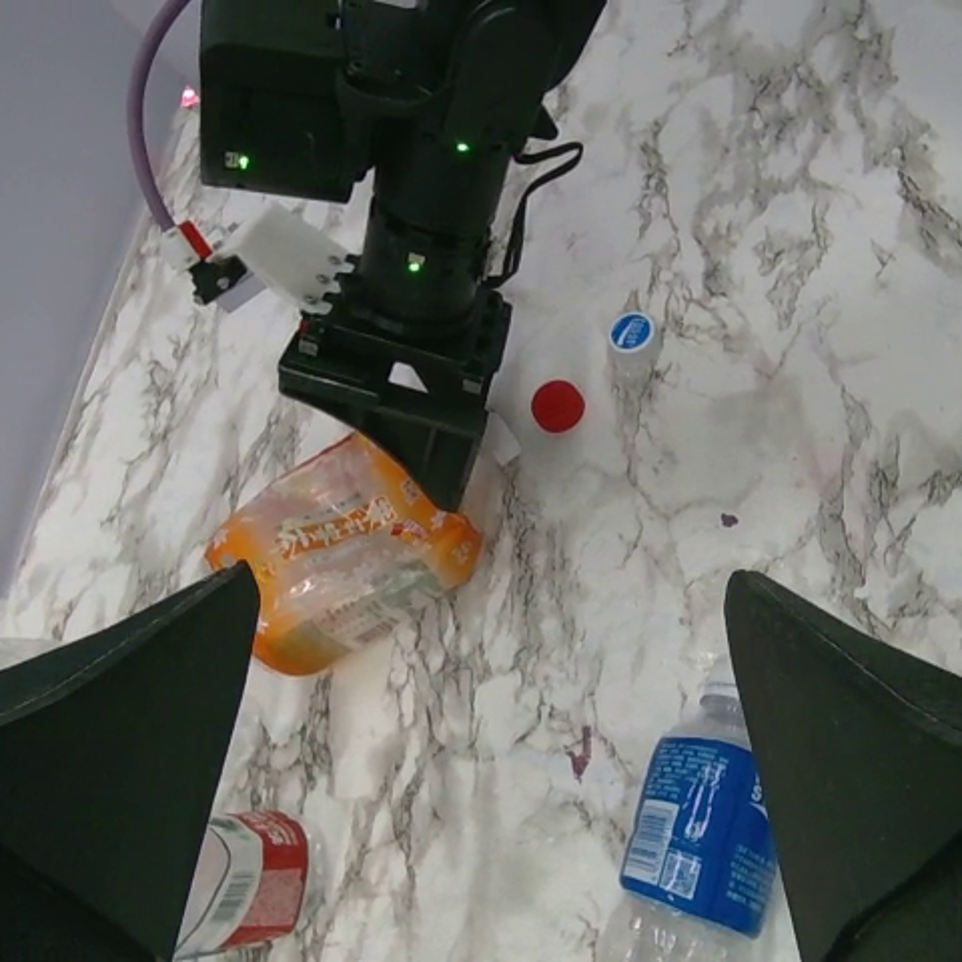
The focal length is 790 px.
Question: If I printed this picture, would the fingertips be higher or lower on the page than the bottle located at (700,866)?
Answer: higher

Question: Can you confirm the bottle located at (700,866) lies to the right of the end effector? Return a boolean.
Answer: true

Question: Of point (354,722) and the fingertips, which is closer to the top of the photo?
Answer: the fingertips

